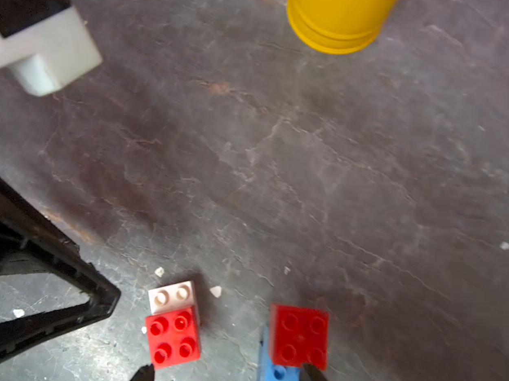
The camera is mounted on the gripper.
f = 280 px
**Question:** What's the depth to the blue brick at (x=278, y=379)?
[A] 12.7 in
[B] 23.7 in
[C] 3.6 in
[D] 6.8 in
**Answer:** D

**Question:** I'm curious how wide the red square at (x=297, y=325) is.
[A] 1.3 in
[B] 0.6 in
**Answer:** A

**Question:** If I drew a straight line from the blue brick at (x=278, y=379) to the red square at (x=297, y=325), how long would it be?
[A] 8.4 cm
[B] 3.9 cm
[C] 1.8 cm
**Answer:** B

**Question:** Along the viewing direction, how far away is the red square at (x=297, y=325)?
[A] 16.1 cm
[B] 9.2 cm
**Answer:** A

